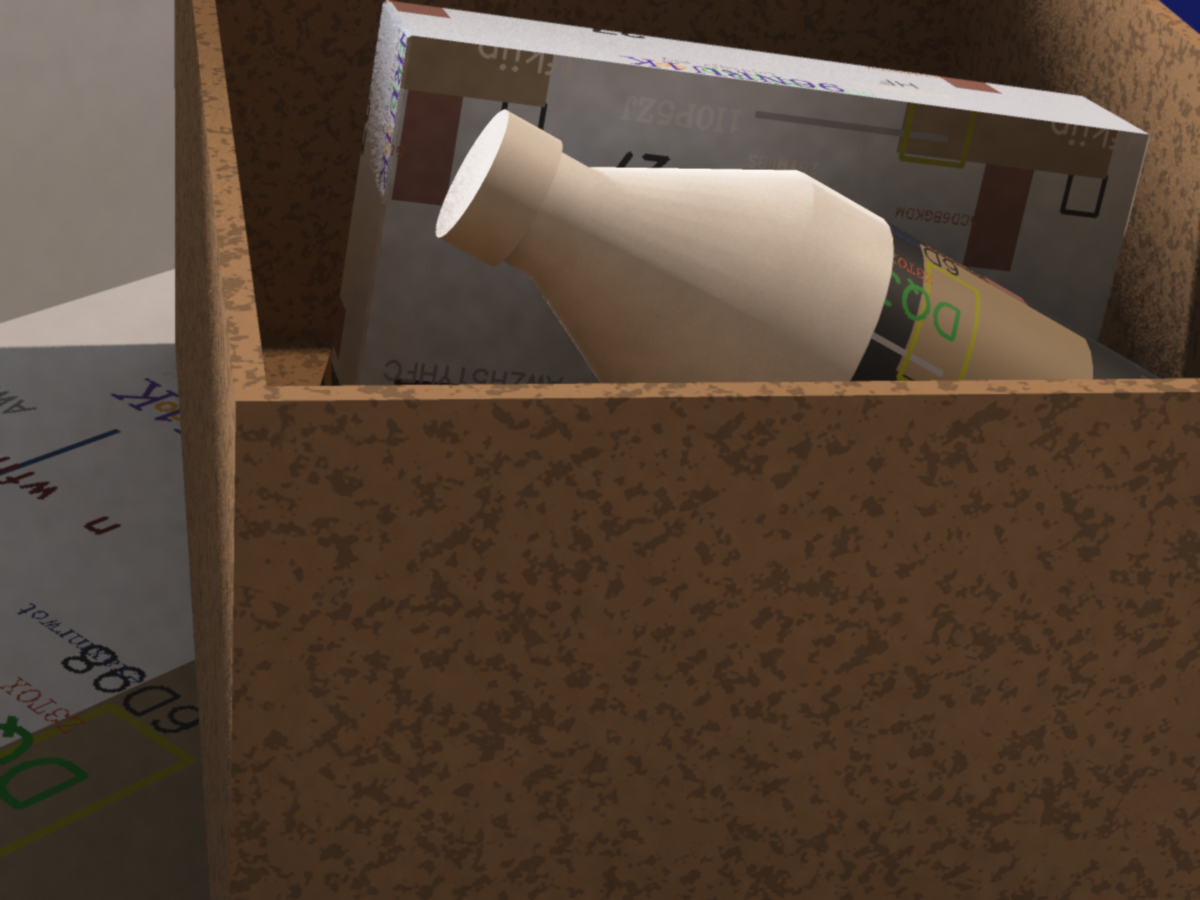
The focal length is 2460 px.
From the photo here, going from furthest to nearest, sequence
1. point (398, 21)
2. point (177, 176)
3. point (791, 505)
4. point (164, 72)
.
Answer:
point (164, 72) > point (177, 176) > point (398, 21) > point (791, 505)

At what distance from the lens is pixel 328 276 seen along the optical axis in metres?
0.815

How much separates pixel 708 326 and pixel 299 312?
343 millimetres

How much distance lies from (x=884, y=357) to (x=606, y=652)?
9.5 centimetres

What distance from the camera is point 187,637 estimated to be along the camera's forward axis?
26.10 inches

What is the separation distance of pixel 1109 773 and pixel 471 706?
130 millimetres

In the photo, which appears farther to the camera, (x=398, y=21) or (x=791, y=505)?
(x=398, y=21)

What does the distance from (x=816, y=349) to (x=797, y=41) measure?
32.7 centimetres

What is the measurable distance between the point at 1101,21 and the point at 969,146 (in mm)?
130

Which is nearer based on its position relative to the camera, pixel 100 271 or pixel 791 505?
pixel 791 505

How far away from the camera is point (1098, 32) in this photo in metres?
0.697

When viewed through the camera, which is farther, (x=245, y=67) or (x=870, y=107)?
(x=245, y=67)

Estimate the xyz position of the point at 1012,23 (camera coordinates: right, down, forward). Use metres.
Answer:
(0.128, -0.132, 0.763)

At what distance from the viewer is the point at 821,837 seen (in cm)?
48.2

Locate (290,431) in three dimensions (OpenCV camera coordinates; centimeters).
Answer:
(-5.3, -0.3, 41.9)

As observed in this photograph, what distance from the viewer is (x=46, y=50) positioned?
36.03 inches

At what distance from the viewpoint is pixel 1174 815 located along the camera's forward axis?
495 millimetres

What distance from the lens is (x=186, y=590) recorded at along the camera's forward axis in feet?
2.245

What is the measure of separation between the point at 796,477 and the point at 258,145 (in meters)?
0.390

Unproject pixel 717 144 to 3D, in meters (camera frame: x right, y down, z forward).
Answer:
(0.027, -0.071, 0.572)

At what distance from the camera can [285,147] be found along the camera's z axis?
2.596 feet

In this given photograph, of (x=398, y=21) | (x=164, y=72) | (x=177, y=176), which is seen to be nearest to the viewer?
(x=398, y=21)

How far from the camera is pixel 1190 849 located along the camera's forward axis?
50.0 centimetres
